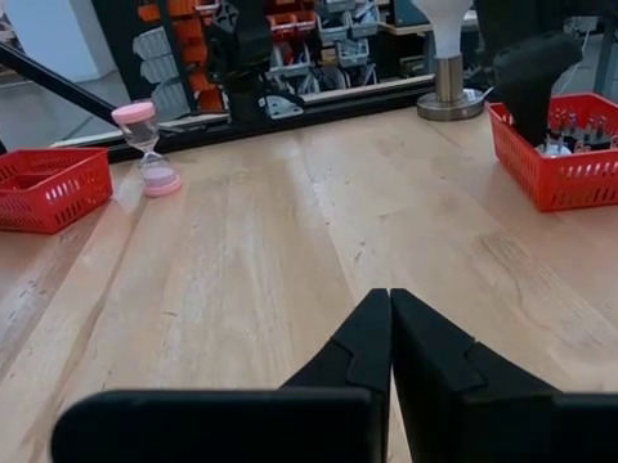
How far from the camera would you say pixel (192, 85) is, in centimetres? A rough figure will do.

245 cm

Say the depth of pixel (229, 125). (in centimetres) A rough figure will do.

64 cm

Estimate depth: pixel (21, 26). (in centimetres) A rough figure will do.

424 cm

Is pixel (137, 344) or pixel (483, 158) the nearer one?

pixel (137, 344)

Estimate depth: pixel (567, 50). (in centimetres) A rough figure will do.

28 cm

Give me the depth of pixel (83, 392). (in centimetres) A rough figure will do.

27 cm

